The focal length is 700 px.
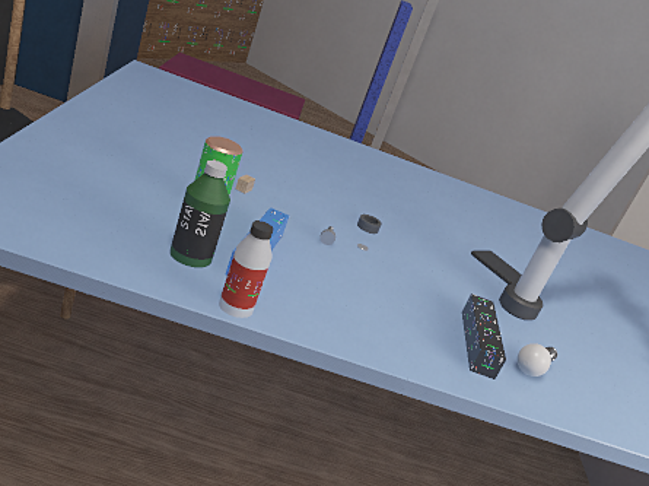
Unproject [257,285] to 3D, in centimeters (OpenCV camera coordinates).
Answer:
(-9.4, 5.9, 98.0)

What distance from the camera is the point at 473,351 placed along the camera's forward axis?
1.097 metres

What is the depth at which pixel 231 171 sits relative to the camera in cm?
122.4

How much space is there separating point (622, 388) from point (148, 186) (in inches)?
35.84

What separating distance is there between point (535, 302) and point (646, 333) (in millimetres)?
331

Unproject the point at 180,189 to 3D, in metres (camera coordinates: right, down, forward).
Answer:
(-0.264, -0.098, 1.300)

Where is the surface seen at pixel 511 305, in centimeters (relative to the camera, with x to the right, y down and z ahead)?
(35.2, 11.8, 130.4)

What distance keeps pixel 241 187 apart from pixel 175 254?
1.097ft

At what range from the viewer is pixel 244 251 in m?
0.957

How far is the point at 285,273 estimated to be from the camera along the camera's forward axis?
115.4 centimetres

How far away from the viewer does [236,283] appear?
97.3 centimetres

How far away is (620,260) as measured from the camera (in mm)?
1833

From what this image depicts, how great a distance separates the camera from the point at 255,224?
3.146 ft

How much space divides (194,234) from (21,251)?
23.4 centimetres

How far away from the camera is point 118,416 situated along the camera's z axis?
1.742 metres

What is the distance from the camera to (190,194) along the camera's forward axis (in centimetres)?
103.3
